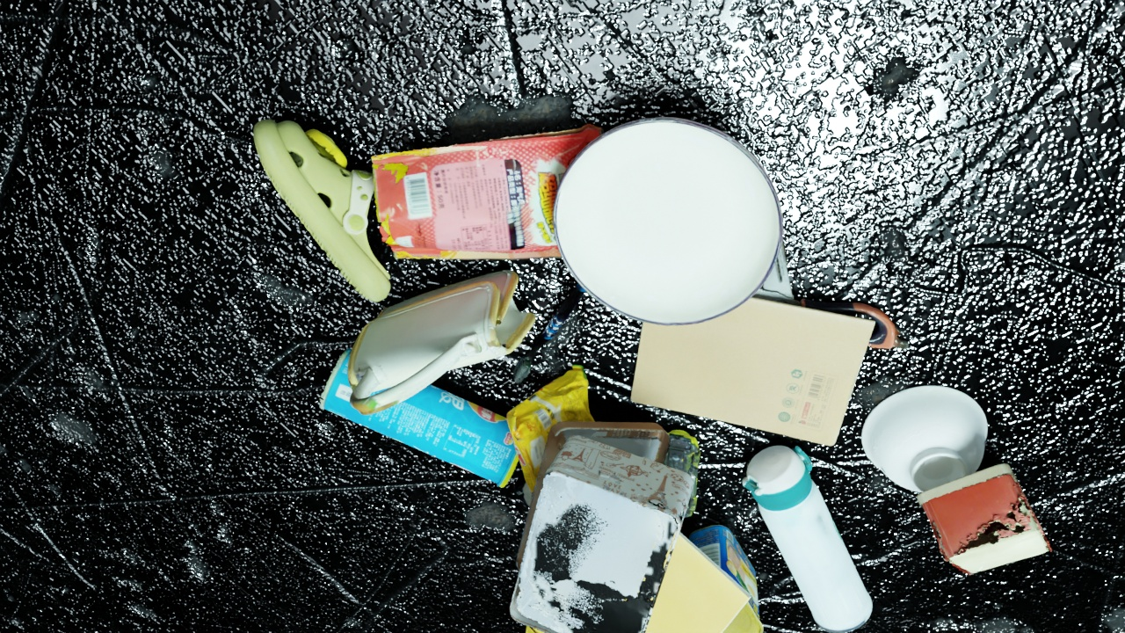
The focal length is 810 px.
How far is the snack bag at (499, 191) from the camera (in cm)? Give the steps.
Edge pixels: (372, 165), (600, 133)
True size parallel to the image plane ≈ 20.8 cm
Apparent size = sqrt((600 - 372)^2 + (165 - 133)^2) = 230 px
Distance from the camera = focal length * true size / apparent size = 810 * 20.8 / 230 = 73.3 cm
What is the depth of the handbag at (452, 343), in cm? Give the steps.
Edge pixels: (350, 397), (534, 315)
True size parallel to the image plane ≈ 18.5 cm
Apparent size = sqrt((534 - 350)^2 + (397 - 315)^2) = 201 px
Distance from the camera = focal length * true size / apparent size = 810 * 18.5 / 201 = 74.6 cm
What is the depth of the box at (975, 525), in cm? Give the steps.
Edge pixels: (937, 542), (1031, 507)
True size parallel to the image plane ≈ 9.5 cm
Apparent size = sqrt((1031 - 937)^2 + (542 - 507)^2) = 100 px
Distance from the camera = focal length * true size / apparent size = 810 * 9.5 / 100 = 77.0 cm
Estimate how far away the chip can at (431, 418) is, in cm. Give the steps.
Edge pixels: (328, 378), (518, 461)
True size parallel to the image plane ≈ 21.8 cm
Apparent size = sqrt((518 - 328)^2 + (461 - 378)^2) = 207 px
Distance from the camera = focal length * true size / apparent size = 810 * 21.8 / 207 = 85.3 cm
